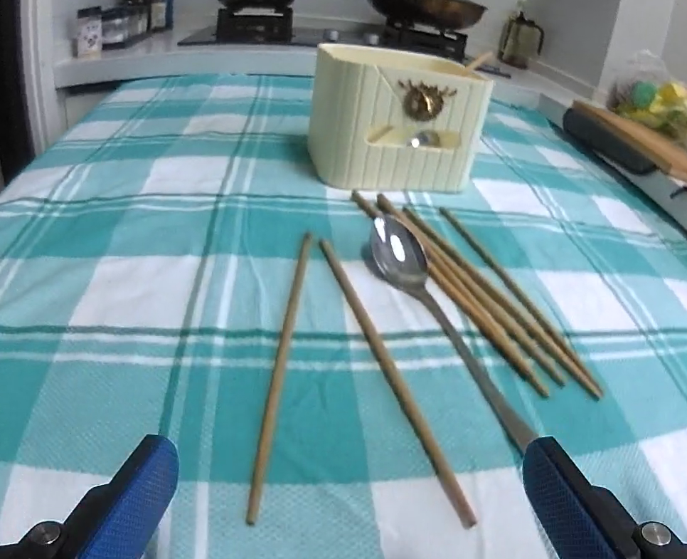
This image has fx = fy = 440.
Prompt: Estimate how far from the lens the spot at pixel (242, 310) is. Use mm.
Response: Around 260 millimeters

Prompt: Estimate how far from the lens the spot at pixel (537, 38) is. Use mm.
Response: Around 1111 millimeters

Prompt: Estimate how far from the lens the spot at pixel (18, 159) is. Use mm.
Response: Around 690 millimeters

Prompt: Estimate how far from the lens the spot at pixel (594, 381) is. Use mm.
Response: Around 241 millimeters

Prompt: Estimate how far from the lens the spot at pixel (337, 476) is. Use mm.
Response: Around 180 millimeters

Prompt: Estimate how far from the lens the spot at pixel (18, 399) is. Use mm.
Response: Around 182 millimeters

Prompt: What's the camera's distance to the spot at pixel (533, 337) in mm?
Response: Around 275 millimeters

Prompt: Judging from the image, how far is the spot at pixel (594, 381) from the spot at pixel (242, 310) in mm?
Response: Around 226 millimeters

